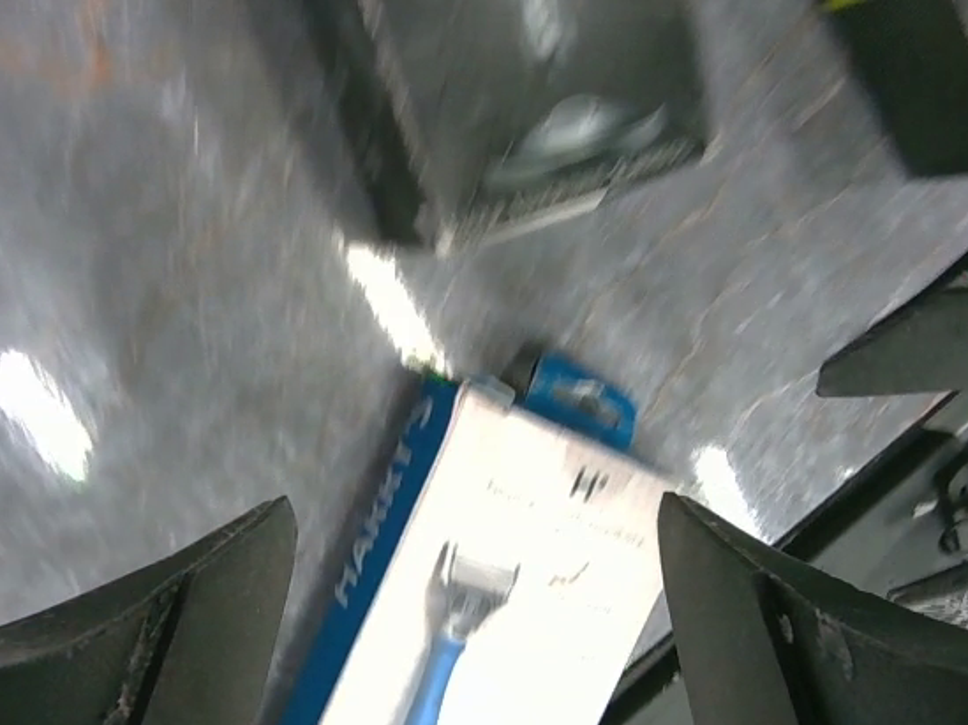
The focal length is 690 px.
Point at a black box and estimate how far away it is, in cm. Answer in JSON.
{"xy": [498, 115], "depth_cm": 18.2}
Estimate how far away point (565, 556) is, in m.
0.24
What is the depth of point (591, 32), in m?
0.19
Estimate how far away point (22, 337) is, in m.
0.19
